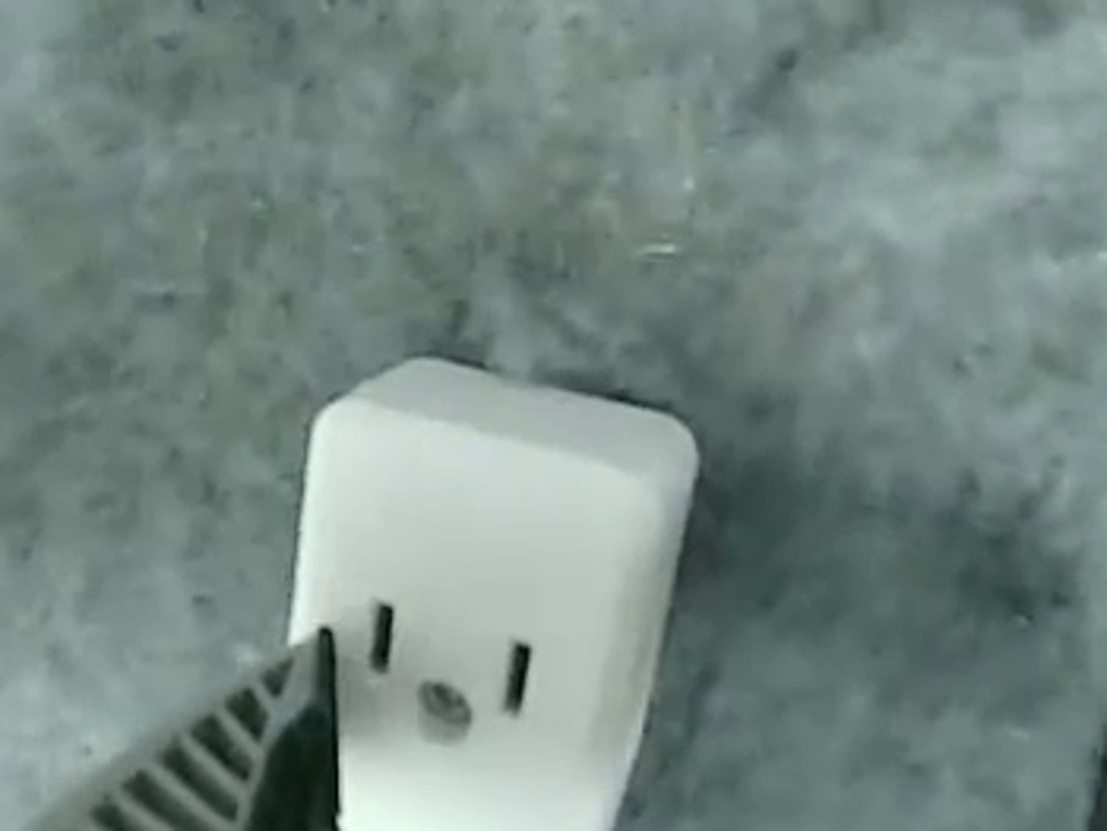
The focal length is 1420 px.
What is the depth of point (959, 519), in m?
0.133
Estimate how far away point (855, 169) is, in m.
0.128
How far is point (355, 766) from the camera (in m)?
0.131
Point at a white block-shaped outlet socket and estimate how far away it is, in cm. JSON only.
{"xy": [491, 668], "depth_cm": 12.6}
